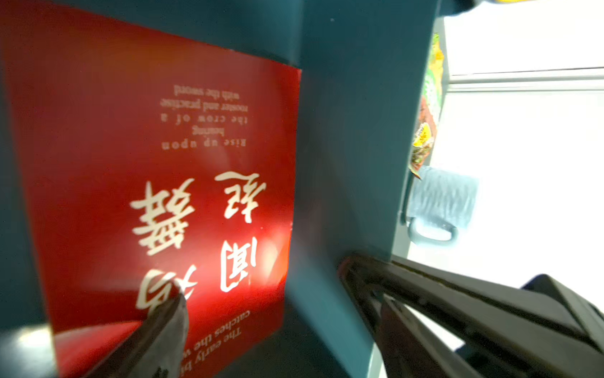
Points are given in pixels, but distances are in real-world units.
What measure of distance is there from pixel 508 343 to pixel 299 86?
115mm

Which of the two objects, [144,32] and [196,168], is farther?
[196,168]

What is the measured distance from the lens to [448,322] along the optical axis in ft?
0.296

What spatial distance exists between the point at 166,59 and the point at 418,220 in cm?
39.3

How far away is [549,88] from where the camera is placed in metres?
0.470

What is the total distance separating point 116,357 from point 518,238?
0.601m

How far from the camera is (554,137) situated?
1.510ft

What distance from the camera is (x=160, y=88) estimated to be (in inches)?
2.70

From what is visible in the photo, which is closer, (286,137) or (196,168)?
(196,168)

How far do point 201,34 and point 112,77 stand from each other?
0.099ft

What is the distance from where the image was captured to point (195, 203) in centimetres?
8.6

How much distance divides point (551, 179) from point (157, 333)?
0.617m

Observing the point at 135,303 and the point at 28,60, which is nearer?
the point at 28,60

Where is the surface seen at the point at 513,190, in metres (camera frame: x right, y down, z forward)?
(0.392, 0.001, 0.480)

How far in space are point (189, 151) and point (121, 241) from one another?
0.033 metres

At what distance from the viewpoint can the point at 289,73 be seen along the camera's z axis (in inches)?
4.25

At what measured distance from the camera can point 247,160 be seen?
0.100 metres

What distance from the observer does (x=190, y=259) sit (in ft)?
0.291

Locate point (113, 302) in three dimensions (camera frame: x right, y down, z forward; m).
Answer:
(-0.056, 0.031, 0.069)

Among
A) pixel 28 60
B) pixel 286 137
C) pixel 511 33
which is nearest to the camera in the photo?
pixel 28 60

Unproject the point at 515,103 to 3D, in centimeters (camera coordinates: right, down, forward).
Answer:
(41.0, -15.5, 49.2)

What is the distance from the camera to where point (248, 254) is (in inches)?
4.40

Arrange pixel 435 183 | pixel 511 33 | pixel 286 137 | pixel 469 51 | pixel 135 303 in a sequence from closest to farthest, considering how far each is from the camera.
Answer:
pixel 135 303
pixel 286 137
pixel 435 183
pixel 511 33
pixel 469 51
